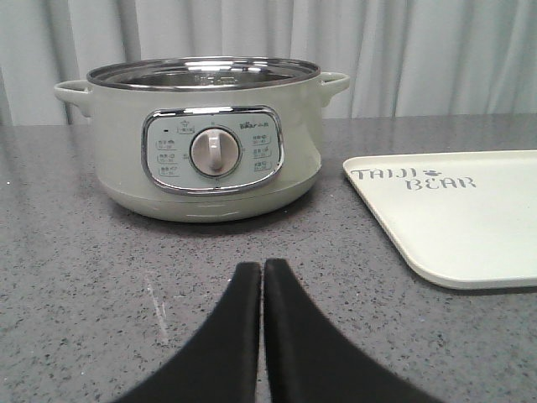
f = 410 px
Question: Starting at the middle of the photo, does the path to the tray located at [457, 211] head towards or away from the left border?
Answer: away from

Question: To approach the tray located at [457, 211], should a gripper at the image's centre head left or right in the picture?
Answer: right

